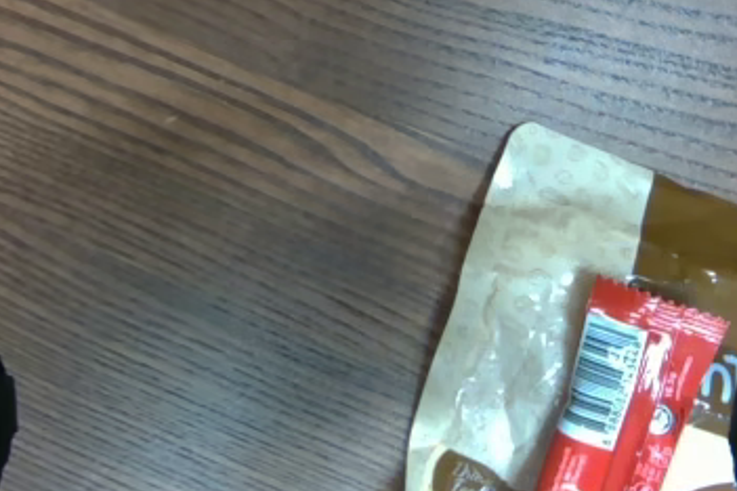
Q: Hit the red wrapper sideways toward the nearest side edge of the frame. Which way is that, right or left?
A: right
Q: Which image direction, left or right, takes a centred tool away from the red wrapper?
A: left
